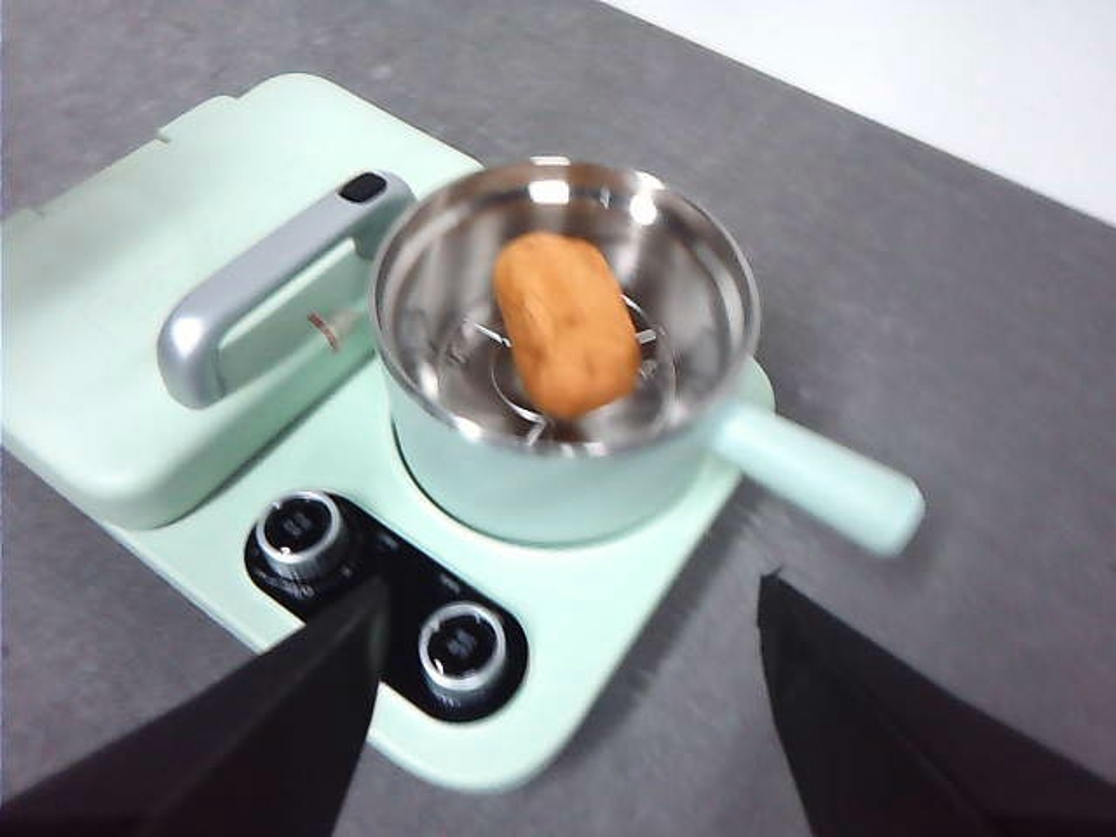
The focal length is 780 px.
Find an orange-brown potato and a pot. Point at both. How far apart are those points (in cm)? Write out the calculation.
Orange-brown potato: at (576, 349), depth ≈ 30.8 cm
Pot: at (525, 478), depth ≈ 29.3 cm
Gap across the image ≈ 5.3 cm
Depth gap = 30.8 - 29.3 = 1.5 cm
Distance = √(gap across the image² + depth gap²) = √(5.3² + 1.5²) = 5.5 cm
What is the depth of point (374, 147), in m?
0.432
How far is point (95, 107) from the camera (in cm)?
56.9
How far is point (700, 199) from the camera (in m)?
0.562
